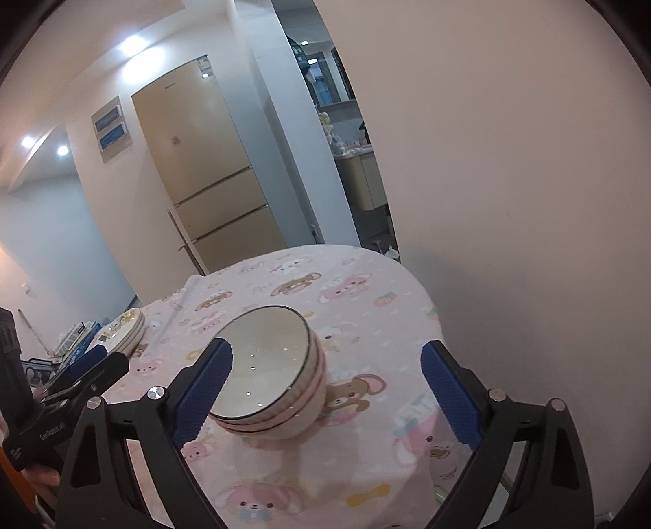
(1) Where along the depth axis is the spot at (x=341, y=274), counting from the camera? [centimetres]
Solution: The spot at (x=341, y=274) sits about 43.3 cm away.
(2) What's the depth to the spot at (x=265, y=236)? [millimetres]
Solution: Somewhere near 1465 mm.
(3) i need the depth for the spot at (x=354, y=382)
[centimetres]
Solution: Its depth is about 23.4 cm.
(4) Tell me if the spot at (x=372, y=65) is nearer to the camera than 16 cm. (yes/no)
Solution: no
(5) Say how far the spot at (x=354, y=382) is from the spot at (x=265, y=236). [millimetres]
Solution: approx 1329 mm
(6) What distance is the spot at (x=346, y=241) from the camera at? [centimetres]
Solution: Looks like 172.0 cm.
